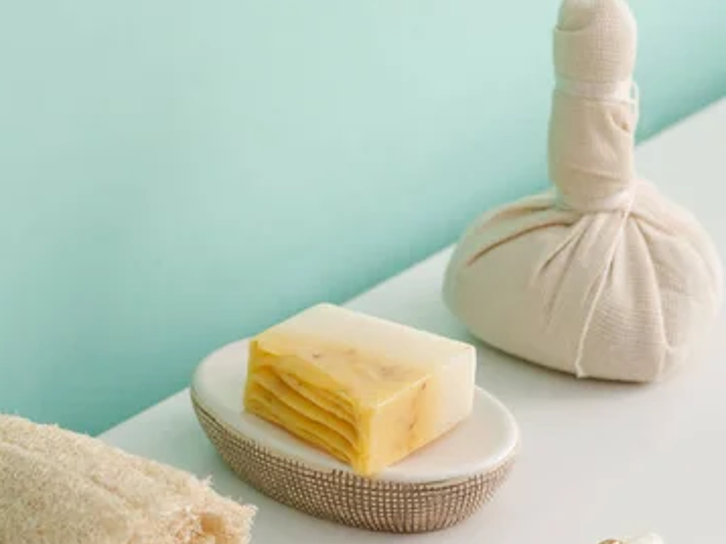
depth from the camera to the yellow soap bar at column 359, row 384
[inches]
The depth is 36.8 in.
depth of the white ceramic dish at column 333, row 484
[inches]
The depth is 37.0 in.
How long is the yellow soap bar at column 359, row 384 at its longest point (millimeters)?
It's 87 mm long.
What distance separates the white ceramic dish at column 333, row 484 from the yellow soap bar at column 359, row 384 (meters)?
My estimate is 0.040 m.
